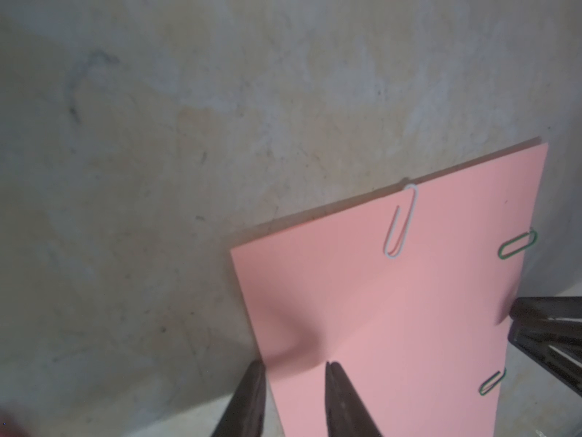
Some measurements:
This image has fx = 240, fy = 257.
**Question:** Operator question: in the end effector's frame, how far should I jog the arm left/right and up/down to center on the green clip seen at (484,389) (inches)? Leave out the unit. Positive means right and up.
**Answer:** (5.1, -2.8)

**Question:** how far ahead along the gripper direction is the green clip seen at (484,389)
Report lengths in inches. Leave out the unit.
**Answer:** 1.5

